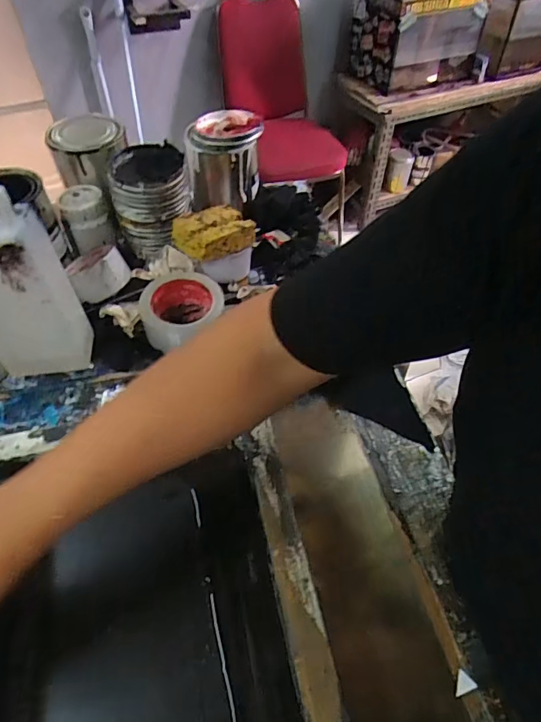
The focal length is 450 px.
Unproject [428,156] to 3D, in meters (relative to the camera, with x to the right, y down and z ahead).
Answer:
(0.751, -0.970, 2.155)

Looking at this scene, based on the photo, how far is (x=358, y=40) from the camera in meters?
1.973

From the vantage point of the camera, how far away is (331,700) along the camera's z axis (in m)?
0.315

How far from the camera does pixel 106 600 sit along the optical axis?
41.5 centimetres

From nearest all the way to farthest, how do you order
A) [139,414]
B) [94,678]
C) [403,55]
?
1. [139,414]
2. [94,678]
3. [403,55]

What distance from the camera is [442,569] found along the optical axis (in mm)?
429

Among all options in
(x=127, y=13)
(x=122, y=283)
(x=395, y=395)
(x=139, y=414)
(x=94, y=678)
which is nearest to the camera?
(x=139, y=414)

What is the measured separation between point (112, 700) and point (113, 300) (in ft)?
1.394

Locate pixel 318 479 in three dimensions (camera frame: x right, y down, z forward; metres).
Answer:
(0.059, 0.145, 0.560)

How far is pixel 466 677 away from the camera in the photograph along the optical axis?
0.373 meters

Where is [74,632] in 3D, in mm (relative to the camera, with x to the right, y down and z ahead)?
(-168, 232, 389)

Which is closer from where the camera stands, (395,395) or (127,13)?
(395,395)

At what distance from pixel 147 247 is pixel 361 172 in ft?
5.354

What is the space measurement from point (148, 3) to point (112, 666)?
6.138ft

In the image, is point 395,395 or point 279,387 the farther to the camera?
point 395,395

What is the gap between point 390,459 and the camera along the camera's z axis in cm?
50.0

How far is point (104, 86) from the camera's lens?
1788mm

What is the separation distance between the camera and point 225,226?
61.8 centimetres

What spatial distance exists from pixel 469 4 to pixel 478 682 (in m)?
2.219

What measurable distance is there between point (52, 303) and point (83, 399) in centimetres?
13.0

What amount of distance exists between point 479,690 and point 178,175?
25.41 inches

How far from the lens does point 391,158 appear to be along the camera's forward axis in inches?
80.44

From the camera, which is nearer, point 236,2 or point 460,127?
point 236,2
